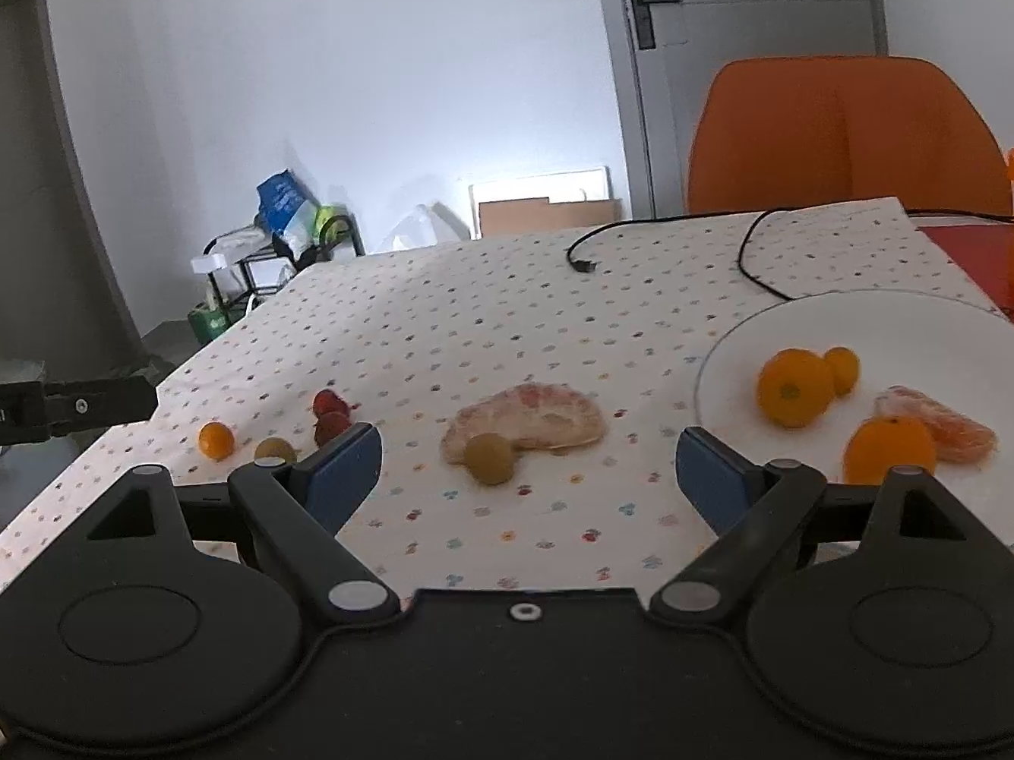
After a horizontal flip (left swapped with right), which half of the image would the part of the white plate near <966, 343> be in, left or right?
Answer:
left
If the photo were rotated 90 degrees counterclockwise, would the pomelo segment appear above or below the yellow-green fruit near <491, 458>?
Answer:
above
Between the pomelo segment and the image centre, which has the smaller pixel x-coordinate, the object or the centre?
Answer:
the centre
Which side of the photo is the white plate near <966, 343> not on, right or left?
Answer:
left
